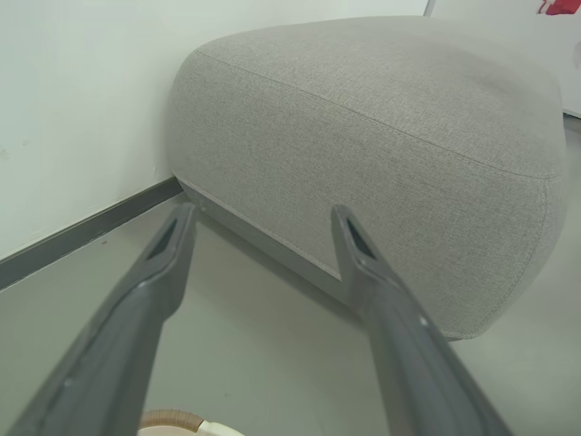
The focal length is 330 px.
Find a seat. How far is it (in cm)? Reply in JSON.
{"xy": [370, 111], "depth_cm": 37.6}
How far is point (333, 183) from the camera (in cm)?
39.7
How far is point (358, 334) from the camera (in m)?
0.517
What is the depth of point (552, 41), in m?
1.224
